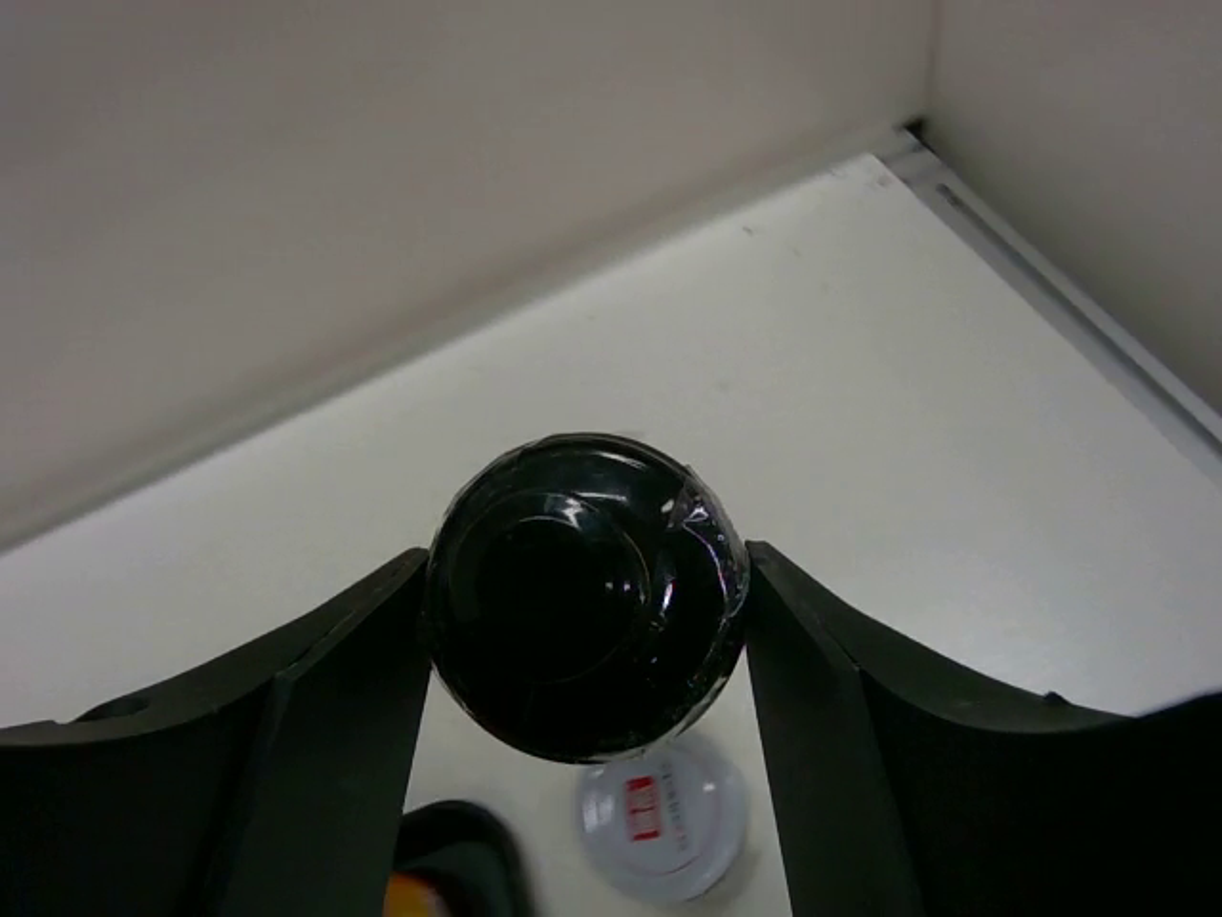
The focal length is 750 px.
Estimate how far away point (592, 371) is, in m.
0.492
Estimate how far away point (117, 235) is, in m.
0.438
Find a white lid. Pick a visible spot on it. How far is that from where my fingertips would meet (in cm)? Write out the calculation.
Where the fingertips would meet: pixel (589, 562), depth ≈ 14.9 cm
White lid: pixel (659, 812), depth ≈ 26.1 cm
Ahead = object depth - fingertip depth = 26.1 - 14.9 = 11.2 cm
Right of the fingertips ≈ 2.1 cm
Down from the fingertips ≈ 10.2 cm
Straight-line distance = sqrt(ahead^2 + right^2 + down^2) = sqrt(11.2^2 + 2.1^2 + 10.2^2) = 15.3 cm
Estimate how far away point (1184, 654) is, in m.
0.332
